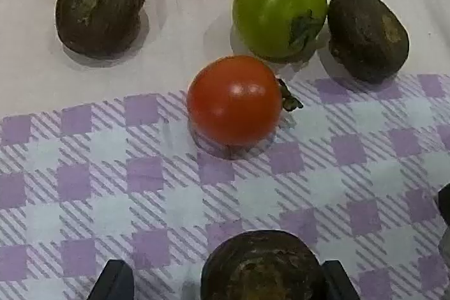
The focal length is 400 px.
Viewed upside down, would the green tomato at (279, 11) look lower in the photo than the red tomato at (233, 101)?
yes
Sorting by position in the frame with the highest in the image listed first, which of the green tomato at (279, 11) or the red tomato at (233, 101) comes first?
the green tomato
